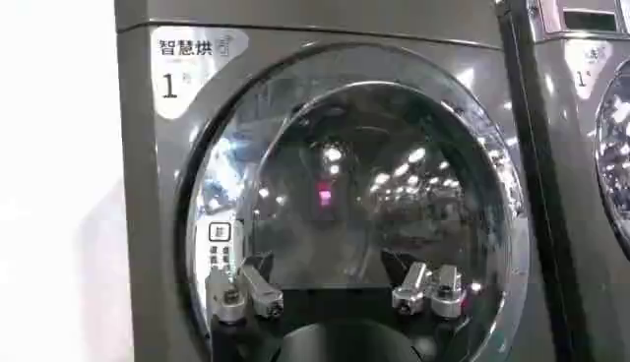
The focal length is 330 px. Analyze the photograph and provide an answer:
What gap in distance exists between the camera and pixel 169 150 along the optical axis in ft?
1.308

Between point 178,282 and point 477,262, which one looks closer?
point 178,282

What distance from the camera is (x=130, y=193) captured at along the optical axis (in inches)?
15.85

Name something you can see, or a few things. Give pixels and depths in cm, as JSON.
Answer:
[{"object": "dryer door", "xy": [354, 186], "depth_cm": 49.7}]

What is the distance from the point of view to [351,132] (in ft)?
1.627

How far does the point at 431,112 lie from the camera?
51.4 cm

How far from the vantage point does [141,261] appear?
1.288ft

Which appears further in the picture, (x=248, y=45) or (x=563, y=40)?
(x=563, y=40)

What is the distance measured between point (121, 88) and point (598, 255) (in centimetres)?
86.6

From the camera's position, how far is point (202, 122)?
0.412 meters

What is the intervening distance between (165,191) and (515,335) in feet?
2.007

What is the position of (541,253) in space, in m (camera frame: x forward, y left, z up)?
(0.647, -0.453, -0.137)

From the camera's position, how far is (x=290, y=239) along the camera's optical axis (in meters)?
0.457

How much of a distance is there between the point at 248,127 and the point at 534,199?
582 mm

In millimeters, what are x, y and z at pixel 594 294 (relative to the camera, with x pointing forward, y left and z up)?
(612, -527, -207)

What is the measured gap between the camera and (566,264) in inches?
24.75

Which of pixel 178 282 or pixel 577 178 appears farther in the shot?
pixel 577 178

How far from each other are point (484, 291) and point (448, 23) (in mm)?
469
